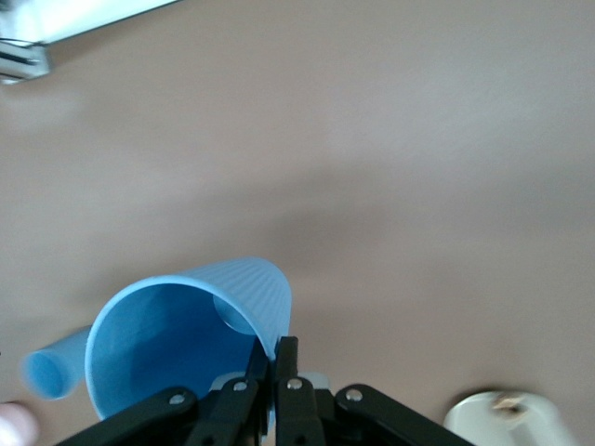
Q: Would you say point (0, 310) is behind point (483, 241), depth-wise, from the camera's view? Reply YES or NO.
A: YES
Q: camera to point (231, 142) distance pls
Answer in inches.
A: That's 20.2 inches.
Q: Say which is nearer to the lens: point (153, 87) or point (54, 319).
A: Point (153, 87), it seems.
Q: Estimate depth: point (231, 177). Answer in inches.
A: About 20.7 inches.
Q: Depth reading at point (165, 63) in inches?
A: The camera is 20.0 inches from point (165, 63).
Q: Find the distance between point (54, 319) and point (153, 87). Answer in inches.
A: About 18.4 inches.
